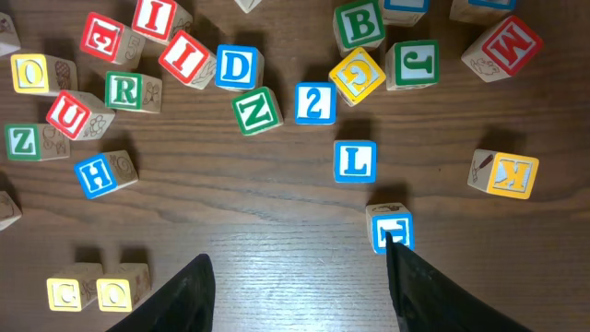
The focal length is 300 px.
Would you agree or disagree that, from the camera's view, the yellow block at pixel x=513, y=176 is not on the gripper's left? agree
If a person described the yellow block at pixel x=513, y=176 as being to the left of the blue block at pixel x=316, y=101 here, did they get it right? no
